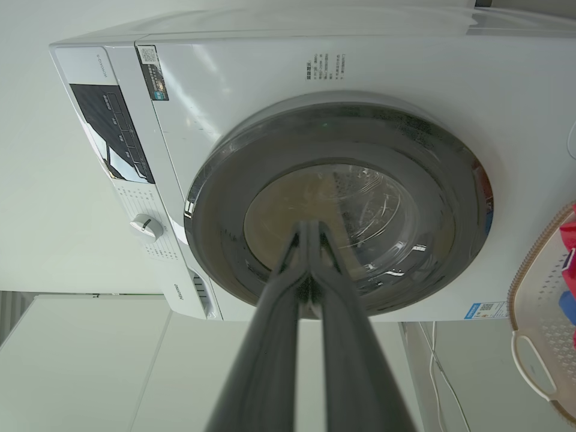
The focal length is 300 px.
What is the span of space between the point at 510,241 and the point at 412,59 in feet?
1.292

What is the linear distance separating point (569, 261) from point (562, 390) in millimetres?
209

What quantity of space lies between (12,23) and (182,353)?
1.196m

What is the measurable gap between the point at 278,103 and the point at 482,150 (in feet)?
0.977

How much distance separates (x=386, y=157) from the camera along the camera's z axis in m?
0.381

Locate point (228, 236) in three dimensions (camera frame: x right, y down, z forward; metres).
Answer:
(-0.098, 0.034, 0.499)

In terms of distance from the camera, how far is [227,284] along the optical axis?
56.9 cm

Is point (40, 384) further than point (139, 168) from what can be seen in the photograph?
Yes

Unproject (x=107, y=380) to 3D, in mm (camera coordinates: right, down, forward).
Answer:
(-696, 633, 1165)

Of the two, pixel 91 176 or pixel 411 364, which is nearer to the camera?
pixel 91 176

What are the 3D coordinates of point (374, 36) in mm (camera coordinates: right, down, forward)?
(97, -204, 328)

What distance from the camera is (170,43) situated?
0.346 m

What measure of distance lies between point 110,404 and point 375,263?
112.5cm

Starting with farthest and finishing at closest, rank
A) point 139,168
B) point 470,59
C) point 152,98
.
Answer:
point 139,168
point 152,98
point 470,59

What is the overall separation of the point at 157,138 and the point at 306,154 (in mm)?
213

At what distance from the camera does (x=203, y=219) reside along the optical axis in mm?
458

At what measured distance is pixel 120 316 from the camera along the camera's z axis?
1.406 metres

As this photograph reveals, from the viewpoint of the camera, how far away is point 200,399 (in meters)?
1.089

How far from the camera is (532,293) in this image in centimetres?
50.0

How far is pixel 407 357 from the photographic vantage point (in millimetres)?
1297

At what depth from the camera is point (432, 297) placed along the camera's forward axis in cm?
63.3

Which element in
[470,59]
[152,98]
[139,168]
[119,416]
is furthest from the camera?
[119,416]

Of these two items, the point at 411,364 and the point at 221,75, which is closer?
the point at 221,75
